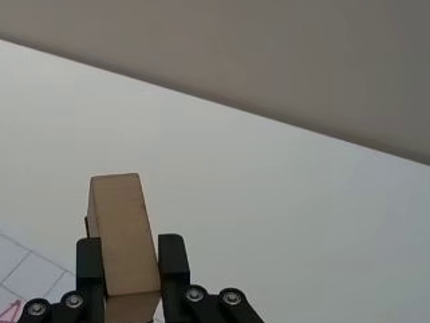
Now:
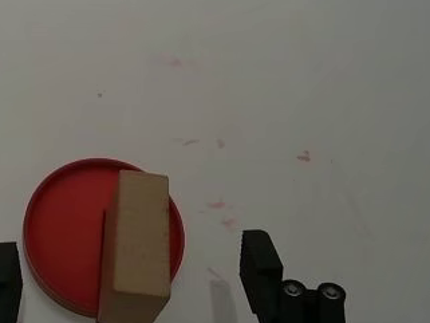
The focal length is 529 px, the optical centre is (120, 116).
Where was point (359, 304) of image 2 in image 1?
out of view
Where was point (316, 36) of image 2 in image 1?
out of view
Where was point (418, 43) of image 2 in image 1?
out of view
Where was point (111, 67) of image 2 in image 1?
out of view
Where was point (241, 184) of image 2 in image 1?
out of view
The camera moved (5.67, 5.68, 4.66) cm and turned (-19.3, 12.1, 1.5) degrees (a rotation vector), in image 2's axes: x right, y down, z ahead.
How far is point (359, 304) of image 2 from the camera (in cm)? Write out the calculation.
Match in image 1: out of view, so can't triangulate
Depth ~ 24.0 cm
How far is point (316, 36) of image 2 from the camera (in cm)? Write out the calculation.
Match in image 1: out of view, so can't triangulate
Depth ~ 31.2 cm
